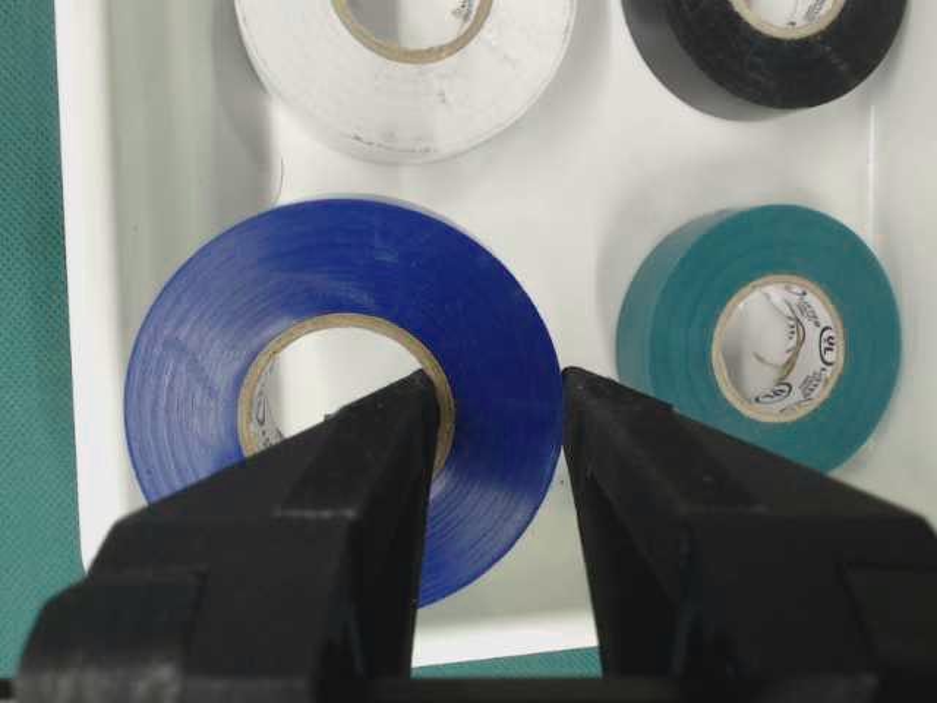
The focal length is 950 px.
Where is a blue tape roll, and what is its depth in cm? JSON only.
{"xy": [684, 284], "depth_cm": 23.3}
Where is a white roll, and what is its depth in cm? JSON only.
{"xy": [378, 98], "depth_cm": 21.2}
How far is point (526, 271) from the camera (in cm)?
24.3
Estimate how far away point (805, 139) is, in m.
0.255
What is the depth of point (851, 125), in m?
0.256
